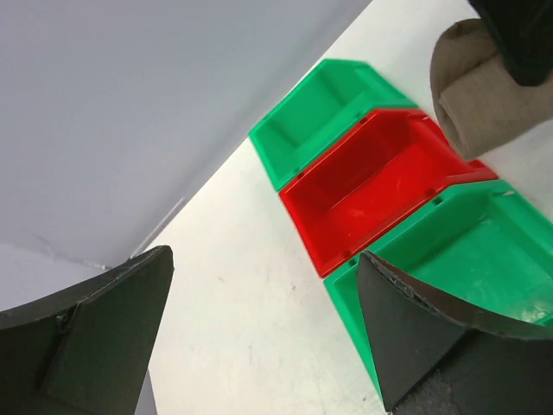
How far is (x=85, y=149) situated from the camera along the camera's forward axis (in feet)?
1.771

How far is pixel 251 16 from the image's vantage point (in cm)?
52.2

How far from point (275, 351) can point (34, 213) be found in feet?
1.539

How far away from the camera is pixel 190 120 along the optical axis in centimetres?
59.2

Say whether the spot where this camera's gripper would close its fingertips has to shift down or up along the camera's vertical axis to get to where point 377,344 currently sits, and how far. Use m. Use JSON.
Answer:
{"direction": "down", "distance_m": 0.029}

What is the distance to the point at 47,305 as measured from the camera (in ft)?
0.255

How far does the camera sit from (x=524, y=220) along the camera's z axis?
26.5 centimetres

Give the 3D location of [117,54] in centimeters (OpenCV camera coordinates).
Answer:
(-22.1, -22.0, 47.4)

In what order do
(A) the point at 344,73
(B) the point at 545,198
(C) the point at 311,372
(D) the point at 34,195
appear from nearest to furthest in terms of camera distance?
(B) the point at 545,198
(C) the point at 311,372
(A) the point at 344,73
(D) the point at 34,195

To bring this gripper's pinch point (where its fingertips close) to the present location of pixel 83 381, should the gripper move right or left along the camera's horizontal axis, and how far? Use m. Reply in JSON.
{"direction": "left", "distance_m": 0.041}

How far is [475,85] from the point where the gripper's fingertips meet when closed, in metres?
0.165

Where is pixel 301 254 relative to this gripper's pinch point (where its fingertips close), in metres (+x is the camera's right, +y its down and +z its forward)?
(0.039, 0.038, 0.288)

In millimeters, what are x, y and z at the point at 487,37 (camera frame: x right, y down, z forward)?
(123, -100, 194)

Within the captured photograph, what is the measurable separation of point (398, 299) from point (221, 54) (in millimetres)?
535

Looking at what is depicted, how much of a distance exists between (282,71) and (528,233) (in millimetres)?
479

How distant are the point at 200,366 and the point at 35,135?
0.412m

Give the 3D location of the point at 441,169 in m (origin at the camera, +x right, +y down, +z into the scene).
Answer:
(0.177, -0.044, 0.360)

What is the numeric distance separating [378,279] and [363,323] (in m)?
0.189

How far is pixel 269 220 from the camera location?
0.495m

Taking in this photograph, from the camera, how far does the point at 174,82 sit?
53.6 centimetres

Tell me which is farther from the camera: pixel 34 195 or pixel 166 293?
pixel 34 195

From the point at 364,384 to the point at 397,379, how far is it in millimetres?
271

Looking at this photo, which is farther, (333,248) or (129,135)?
(129,135)

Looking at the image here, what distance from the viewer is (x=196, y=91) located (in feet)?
1.842

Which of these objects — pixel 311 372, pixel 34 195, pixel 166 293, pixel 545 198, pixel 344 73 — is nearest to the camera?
pixel 166 293

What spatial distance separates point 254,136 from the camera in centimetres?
45.9
